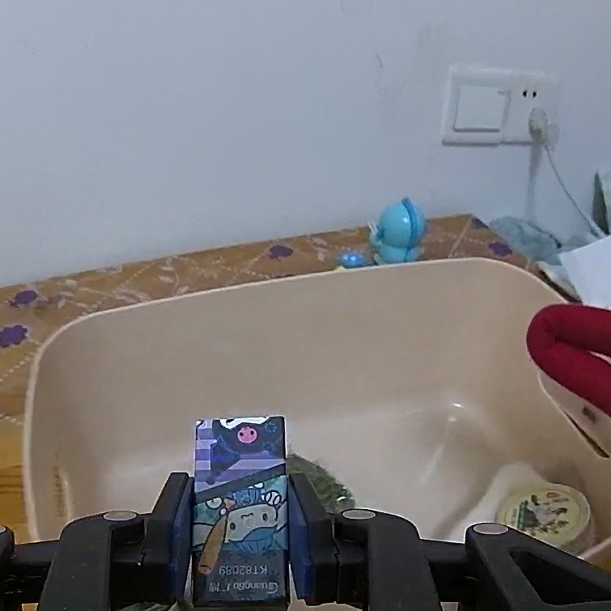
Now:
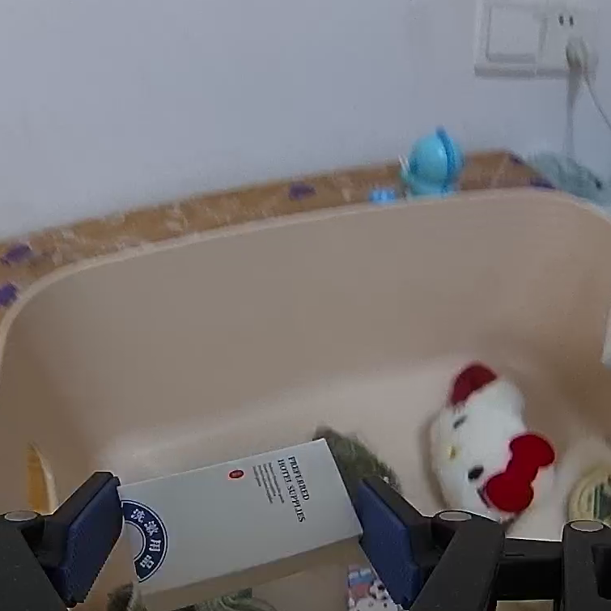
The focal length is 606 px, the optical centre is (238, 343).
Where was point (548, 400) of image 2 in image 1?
[486, 434]
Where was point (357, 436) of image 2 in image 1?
[319, 462]
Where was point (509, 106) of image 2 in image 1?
[473, 174]
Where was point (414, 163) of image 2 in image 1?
[382, 229]
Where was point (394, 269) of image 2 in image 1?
[355, 324]
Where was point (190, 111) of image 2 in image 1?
[184, 177]
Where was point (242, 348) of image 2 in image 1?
[227, 386]
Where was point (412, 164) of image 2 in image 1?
[380, 230]
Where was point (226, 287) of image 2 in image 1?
[215, 335]
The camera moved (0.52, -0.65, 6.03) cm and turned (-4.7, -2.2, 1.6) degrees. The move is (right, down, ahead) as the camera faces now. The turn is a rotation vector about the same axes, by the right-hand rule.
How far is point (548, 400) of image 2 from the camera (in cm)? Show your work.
Match in image 1: (486, 434)
Lens distortion: too large to triangulate
Depth ≈ 32.5 cm
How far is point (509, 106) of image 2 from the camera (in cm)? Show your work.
Match in image 1: (473, 174)
Lens distortion: too large to triangulate
Depth ≈ 56.4 cm
